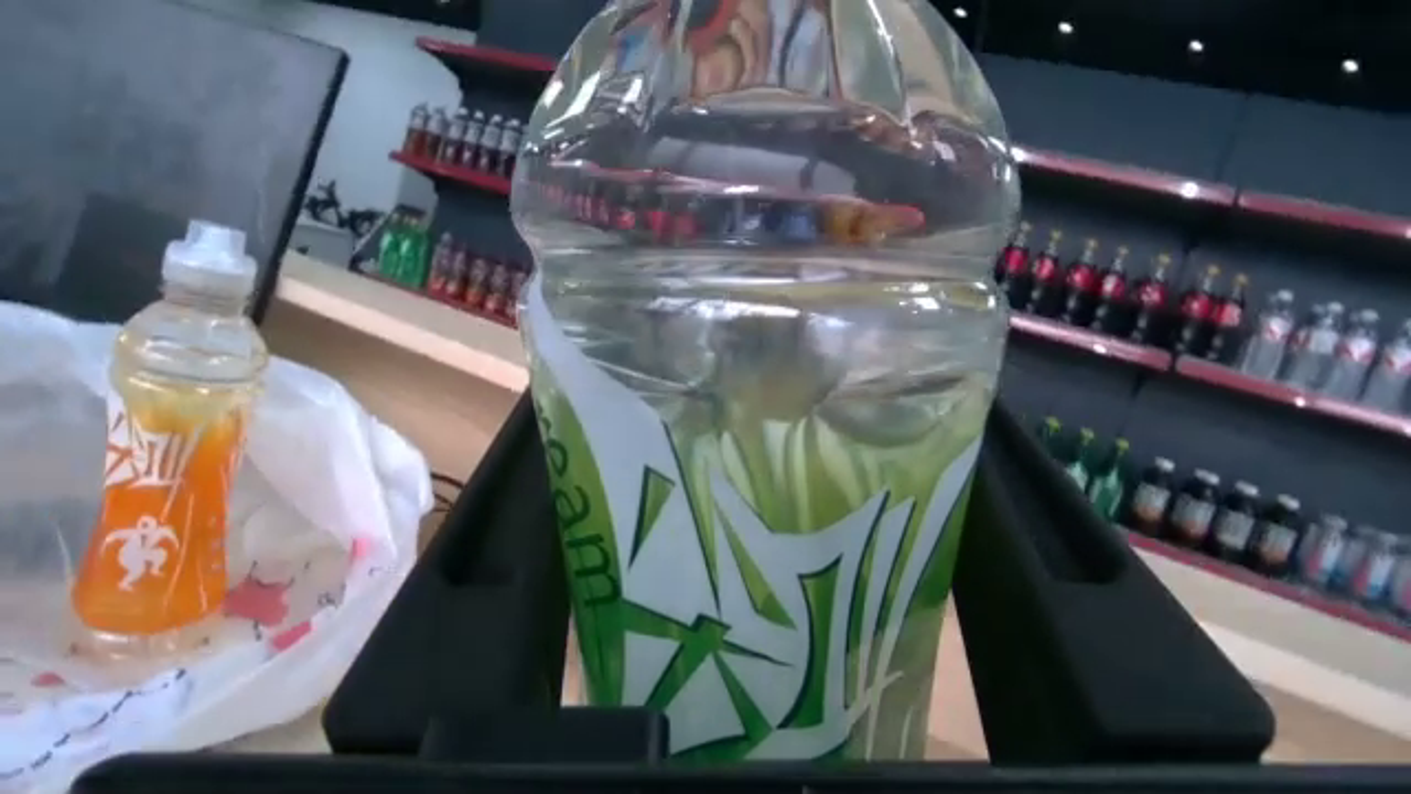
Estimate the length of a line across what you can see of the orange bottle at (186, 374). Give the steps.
Real size ≈ 21.6 cm
Endpoints: (141, 635), (212, 229)
Apparent size = √((212 − 141)² + (635 − 229)²) = 412 px
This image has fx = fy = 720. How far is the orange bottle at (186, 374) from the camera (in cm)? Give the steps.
Distance from the camera = focal length × real size ÷ apparent size = 720 × 21.6 ÷ 412 = 37.7 cm
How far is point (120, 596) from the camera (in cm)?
36.5
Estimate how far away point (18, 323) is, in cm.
37.6
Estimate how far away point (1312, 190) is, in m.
1.653
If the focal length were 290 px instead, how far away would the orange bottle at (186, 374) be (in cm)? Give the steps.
Distance from the camera = focal length × real size ÷ apparent size = 290 × 21.6 ÷ 412 = 15.2 cm
